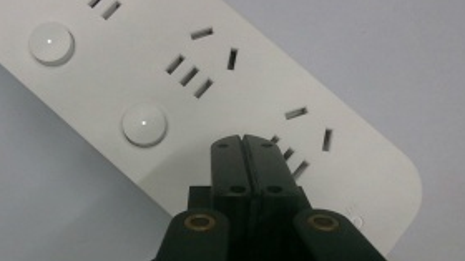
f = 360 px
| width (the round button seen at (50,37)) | 15 millimeters. |
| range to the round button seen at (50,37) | 123 millimeters. |
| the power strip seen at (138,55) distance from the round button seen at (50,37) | 31 millimeters. |
